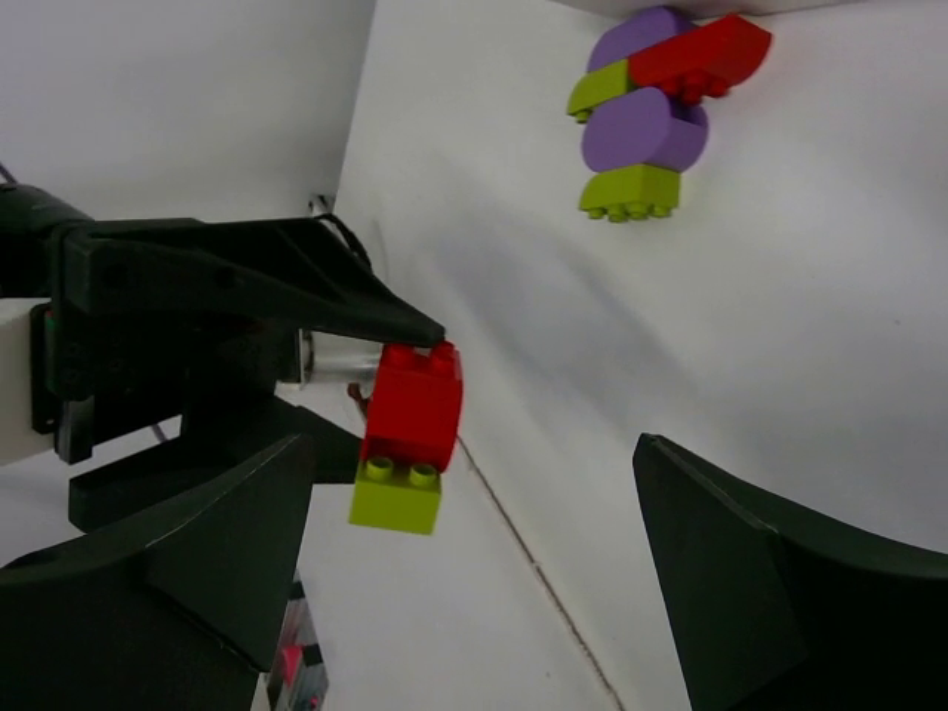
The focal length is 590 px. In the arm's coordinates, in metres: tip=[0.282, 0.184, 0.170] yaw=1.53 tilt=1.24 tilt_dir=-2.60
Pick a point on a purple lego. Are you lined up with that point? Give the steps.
Purple lego: pixel (640, 126)
Going straight down, the gripper lands at: (834, 423)
Offset right in the image ≈ -0.073 m
Offset up in the image ≈ 0.151 m
Image right, in the arm's axes = (cos(yaw), sin(yaw)) = (cos(1.53), sin(1.53)) = (0.041, 0.999)
Image up, in the arm's axes = (-sin(yaw), cos(yaw)) = (-0.999, 0.041)
Move = offset right · image right + offset up · image up = -0.073 · (0.041, 0.999) + 0.151 · (-0.999, 0.041) = (-0.154, -0.067) m
New position = tip + move = (0.282, 0.184) + (-0.154, -0.067) = (0.128, 0.117) m
Length of the move = √((-0.154)² + (-0.067)²) = 0.168 m
Lined up (within 0.02 m)? 0.168 ≥ 0.02, so no
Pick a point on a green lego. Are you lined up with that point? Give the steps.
Green lego: pixel (396, 496)
Going straight down, the gripper lands at: (834, 423)
Offset right in the image ≈ -0.067 m
Offset up in the image ≈ -0.023 m
Image right, in the arm's axes = (cos(yaw), sin(yaw)) = (cos(1.53), sin(1.53)) = (0.041, 0.999)
Image up, in the arm's axes = (-sin(yaw), cos(yaw)) = (-0.999, 0.041)
Move = offset right · image right + offset up · image up = -0.067 · (0.041, 0.999) + (-0.023) · (-0.999, 0.041) = (0.020, -0.068) m
New position = tip + move = (0.282, 0.184) + (0.020, -0.068) = (0.302, 0.116) m
Length of the move = √(0.020² + (-0.068)²) = 0.071 m
Lined up (within 0.02 m)? 0.071 ≥ 0.02, so no
